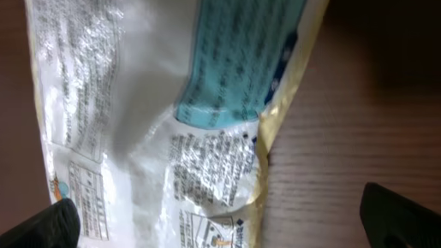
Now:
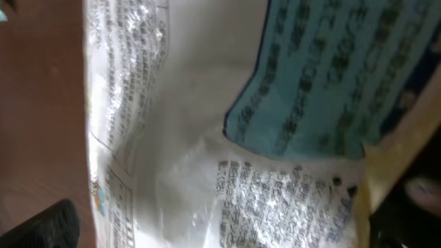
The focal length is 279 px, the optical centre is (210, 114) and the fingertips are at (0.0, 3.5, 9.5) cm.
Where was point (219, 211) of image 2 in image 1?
[172, 174]
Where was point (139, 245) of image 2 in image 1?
[110, 216]
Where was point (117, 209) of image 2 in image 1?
[87, 194]
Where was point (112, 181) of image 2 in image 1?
[78, 172]
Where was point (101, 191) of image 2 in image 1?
[63, 185]
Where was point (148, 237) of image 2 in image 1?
[119, 207]
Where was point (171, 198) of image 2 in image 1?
[137, 171]
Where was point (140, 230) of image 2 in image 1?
[111, 204]
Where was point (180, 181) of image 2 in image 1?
[142, 157]
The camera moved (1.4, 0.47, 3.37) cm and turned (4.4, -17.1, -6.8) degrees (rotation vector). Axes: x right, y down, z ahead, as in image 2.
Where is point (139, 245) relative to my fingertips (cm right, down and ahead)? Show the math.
Same point in image 1: (110, 216)
Lens distortion: small
Corrected for the turn = (110, 216) rotated by (-4.4, 17.1, 6.8) degrees = (184, 226)
Parallax in x = 184 − 139 = 45 px
Pixels from centre = 184 − 210 = -26 px
Depth = (focal length × move right − pixels from centre × move ahead) / parallax = (279 × 1.4 − (-26) × 3.37) / 45 = (390.6 − (-87.62)) / 45 = 478.22 / 45 = 10.6 cm
Right of the camera = (x − centre x) × depth / focal length = (139 − 210) × 10.6 / 279 = -2.7 cm
Down from the camera = (y − centre y) × depth / focal length = (245 − 114) × 10.6 / 279 = 5.0 cm
From the fingertips = (right, down, depth) − fingertips = (-2.7, 5.0, 10.6) − (0.0, 3.5, 9.5) = (-2.7, 1.5, 1.1) cm
Between the fingers? no
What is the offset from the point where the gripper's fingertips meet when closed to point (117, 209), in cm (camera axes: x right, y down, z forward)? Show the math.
Same point in image 1: (87, 194)
Lens distortion: small
Corrected for the turn = (87, 194) rotated by (-4.4, 17.1, 6.8) degrees = (166, 200)
Parallax in x = 166 − 117 = 49 px
Pixels from centre = 166 − 210 = -44 px
Depth = (focal length × move right − pixels from centre × move ahead) / parallax = (279 × 1.4 − (-44) × 3.37) / 49 = (390.6 − (-148.28)) / 49 = 538.88 / 49 = 11.0 cm
Right of the camera = (x − centre x) × depth / focal length = (117 − 210) × 11.0 / 279 = -3.7 cm
Down from the camera = (y − centre y) × depth / focal length = (209 − 114) × 11.0 / 279 = 3.7 cm
From the fingertips = (right, down, depth) − fingertips = (-3.7, 3.7, 11.0) − (0.0, 3.5, 9.5) = (-3.7, 0.2, 1.5) cm
Between the fingers? maybe
